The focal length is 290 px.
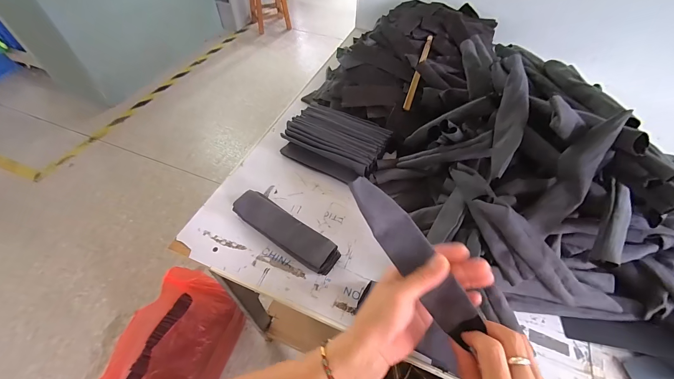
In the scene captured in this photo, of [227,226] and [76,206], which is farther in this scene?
[76,206]

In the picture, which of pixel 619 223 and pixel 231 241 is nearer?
pixel 619 223

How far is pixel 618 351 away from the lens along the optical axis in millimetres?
387

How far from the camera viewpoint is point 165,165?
1611 mm

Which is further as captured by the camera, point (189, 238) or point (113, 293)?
point (113, 293)

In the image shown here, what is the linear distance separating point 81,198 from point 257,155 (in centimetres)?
147.1

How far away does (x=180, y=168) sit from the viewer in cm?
161.1

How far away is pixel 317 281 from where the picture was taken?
435 millimetres

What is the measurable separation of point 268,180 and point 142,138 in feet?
5.10

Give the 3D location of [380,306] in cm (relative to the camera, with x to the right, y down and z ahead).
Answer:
(4.4, 11.8, 29.1)

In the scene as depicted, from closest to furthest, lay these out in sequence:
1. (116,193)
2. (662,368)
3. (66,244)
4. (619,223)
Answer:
1. (619,223)
2. (662,368)
3. (66,244)
4. (116,193)

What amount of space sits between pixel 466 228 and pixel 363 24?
0.79 m

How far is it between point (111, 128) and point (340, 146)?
73.58 inches

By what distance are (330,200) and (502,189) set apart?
0.900 feet

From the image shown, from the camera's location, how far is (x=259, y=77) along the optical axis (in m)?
2.22

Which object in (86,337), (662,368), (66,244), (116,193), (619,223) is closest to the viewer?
(619,223)

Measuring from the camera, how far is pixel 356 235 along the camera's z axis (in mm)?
485

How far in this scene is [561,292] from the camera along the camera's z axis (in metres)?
0.38

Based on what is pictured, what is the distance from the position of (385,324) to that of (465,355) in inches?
3.28

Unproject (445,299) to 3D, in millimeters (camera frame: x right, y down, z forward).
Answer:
(114, 116, 303)

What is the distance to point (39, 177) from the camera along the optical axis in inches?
60.48

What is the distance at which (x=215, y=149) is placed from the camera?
1.70 m

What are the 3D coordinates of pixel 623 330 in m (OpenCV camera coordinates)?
(0.391, 0.193, 0.393)
